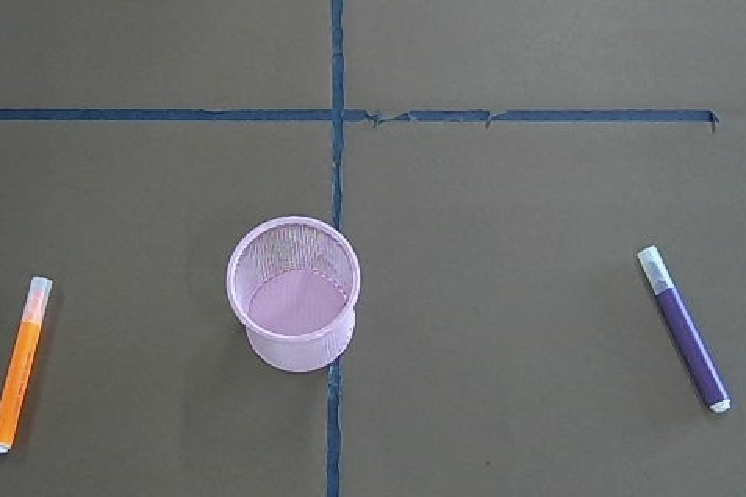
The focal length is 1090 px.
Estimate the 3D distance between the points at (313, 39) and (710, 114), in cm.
33.6
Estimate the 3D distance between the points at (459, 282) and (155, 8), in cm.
35.2
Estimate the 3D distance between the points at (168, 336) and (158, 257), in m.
0.065
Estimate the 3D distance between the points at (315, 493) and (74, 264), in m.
0.259
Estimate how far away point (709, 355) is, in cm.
82.2
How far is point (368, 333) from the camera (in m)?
0.829
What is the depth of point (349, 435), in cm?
80.3
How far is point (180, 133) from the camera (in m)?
0.893
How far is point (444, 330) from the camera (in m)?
0.831
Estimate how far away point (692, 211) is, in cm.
86.9
